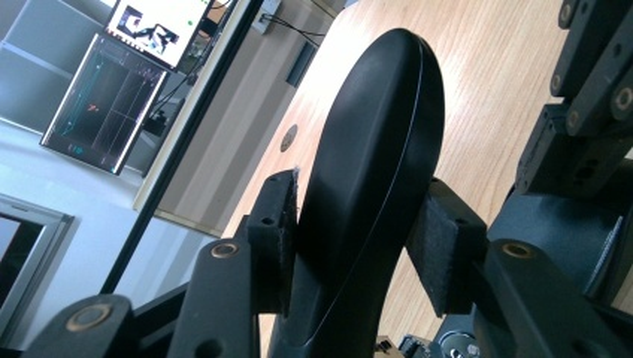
The camera sees pixel (45, 18) at a depth of one hundred sixty-eight centimetres.
Pixel (405, 215) appears at a camera distance of eight centimetres.
From the viewpoint of this photo, pixel (571, 129) is ten centimetres away.
Relative to the camera, pixel (279, 129) sits at a depth of fifty-seven centimetres.
